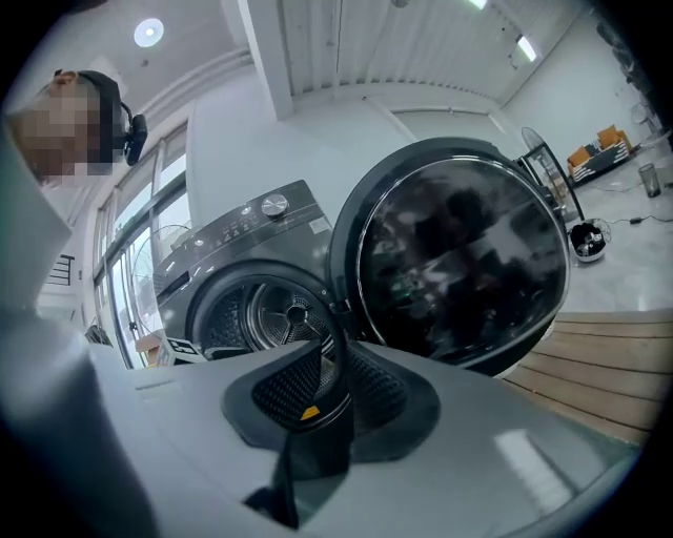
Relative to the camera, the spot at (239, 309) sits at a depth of 71 cm.
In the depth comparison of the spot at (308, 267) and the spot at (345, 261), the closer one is the spot at (345, 261).
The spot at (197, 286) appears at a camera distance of 34 cm.
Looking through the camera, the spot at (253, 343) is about 72 cm away.
